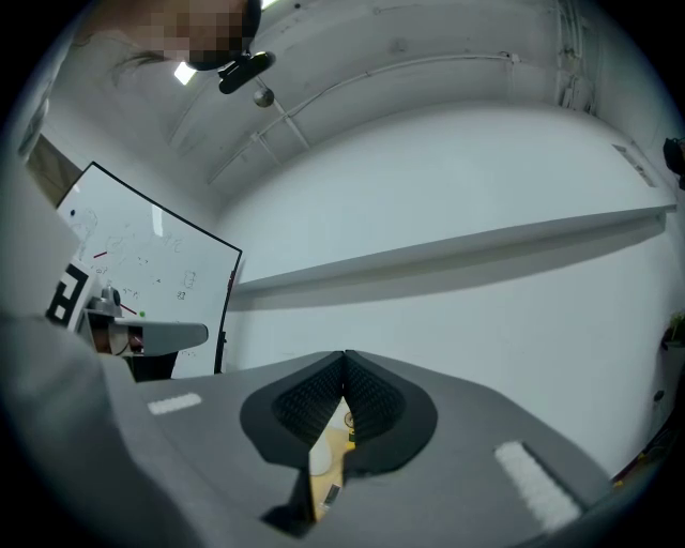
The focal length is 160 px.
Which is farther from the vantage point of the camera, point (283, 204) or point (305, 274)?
point (283, 204)

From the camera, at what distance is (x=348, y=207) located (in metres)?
0.808

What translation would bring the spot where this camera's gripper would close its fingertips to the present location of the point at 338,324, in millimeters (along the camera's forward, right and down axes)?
(631, -22, 201)

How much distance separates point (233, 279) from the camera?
3.082ft

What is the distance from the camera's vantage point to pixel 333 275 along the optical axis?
32.54 inches

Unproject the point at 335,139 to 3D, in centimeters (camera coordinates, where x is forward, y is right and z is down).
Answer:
(134.9, -9.3, -131.0)

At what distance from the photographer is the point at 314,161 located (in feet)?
4.237

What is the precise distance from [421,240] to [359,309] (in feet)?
1.310

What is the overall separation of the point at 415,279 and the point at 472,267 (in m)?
0.252

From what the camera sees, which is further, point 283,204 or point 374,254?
point 283,204

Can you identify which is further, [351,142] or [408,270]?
[351,142]

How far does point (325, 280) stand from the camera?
871mm

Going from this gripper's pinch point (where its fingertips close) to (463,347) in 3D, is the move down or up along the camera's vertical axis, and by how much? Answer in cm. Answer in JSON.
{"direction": "down", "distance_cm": 22.7}

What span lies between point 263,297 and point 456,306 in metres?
1.120

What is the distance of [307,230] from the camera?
2.857 feet

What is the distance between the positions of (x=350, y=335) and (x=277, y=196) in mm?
1261

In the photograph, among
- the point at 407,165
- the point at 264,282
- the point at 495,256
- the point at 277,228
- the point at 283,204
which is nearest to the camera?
the point at 495,256

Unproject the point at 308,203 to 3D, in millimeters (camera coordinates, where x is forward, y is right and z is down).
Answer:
(989, -234, -436)

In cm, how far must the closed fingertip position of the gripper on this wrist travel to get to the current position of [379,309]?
61.1

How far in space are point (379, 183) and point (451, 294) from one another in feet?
2.128

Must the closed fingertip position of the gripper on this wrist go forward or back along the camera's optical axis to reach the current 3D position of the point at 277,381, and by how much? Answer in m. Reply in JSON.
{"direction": "back", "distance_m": 0.050}

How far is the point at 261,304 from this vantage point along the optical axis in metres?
1.030

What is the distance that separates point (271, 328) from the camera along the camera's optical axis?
0.908 meters

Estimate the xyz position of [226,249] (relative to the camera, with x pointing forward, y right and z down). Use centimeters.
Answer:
(92.9, -78.7, -14.0)

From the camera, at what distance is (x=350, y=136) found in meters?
1.241

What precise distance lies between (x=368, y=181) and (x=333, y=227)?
346mm

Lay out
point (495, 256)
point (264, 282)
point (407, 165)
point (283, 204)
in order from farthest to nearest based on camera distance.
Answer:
point (283, 204)
point (264, 282)
point (407, 165)
point (495, 256)
